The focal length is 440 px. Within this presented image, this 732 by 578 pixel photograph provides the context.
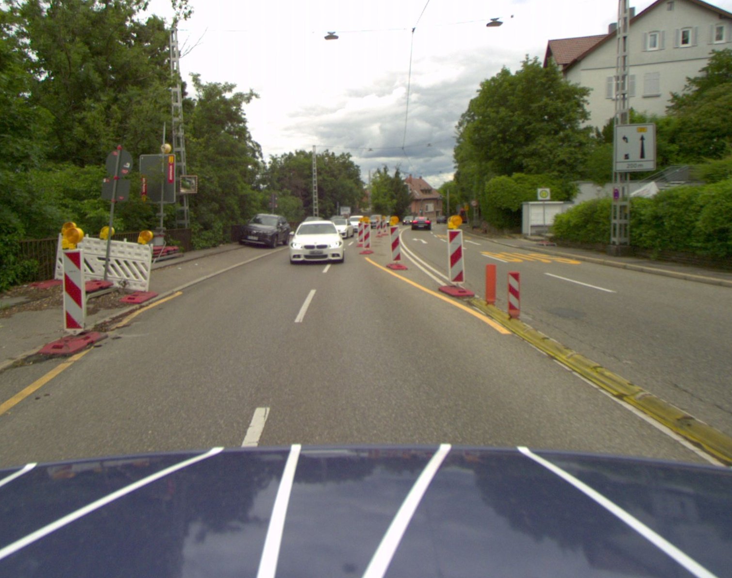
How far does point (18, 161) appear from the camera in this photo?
6.86 meters

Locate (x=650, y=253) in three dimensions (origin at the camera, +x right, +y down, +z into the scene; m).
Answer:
(9.16, -1.33, 16.32)

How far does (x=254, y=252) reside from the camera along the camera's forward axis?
19986 mm

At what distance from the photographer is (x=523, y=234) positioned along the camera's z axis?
32091 mm

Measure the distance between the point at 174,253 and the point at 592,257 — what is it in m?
15.1

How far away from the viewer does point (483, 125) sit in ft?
109

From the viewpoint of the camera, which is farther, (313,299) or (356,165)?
(356,165)

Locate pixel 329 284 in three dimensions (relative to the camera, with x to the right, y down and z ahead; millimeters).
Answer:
(-1024, -138, 11351)

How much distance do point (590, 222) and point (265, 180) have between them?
920 inches

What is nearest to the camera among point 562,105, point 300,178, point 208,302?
point 208,302

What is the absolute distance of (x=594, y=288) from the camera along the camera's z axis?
11.4 metres

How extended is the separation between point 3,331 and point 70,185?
8.33 metres

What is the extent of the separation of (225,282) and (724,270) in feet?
43.2

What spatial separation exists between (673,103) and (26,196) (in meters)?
45.8

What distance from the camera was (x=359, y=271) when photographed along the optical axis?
1379 cm

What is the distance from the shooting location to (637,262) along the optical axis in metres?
16.2

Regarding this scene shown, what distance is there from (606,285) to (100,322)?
11.3 metres

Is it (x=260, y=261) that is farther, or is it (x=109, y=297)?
(x=260, y=261)

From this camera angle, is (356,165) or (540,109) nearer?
(540,109)

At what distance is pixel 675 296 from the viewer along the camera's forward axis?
10.7 metres

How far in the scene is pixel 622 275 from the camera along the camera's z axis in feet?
46.6

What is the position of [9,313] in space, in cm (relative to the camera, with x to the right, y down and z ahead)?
(-588, 45, 656)

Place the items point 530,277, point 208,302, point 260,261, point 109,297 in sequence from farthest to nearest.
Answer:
point 260,261 → point 530,277 → point 208,302 → point 109,297
